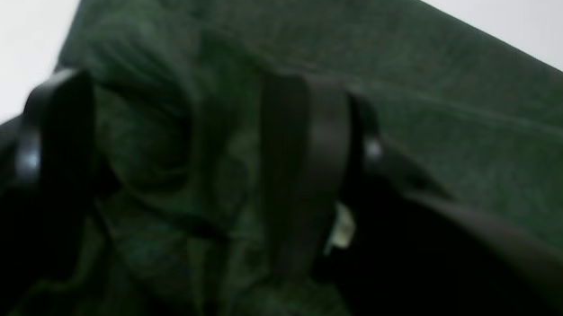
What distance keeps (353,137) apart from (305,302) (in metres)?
0.07

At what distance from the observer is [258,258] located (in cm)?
14.2

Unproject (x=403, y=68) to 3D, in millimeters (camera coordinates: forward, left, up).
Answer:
(178, -41, 31)

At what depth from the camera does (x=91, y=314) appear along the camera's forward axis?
0.413ft

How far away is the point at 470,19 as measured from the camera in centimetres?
19.4

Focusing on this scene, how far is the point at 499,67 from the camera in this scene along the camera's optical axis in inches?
7.47

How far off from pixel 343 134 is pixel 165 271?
7.0 centimetres

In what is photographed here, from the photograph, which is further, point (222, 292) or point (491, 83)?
point (491, 83)

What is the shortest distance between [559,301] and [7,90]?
0.14 m

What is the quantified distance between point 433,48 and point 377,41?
0.02 m

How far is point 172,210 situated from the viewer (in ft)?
0.43

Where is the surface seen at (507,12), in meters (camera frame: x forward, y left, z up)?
(0.201, -0.084, 0.056)

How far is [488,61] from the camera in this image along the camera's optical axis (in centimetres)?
18.7

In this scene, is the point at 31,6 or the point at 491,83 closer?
the point at 31,6

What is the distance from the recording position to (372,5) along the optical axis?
0.17 meters

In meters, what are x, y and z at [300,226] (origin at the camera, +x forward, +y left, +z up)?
(0.093, -0.003, -0.013)

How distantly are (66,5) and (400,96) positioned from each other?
0.11 metres

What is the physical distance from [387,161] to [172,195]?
6.4cm

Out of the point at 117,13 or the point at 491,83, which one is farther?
the point at 491,83

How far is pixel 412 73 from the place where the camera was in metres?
0.18

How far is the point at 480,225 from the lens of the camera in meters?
0.07
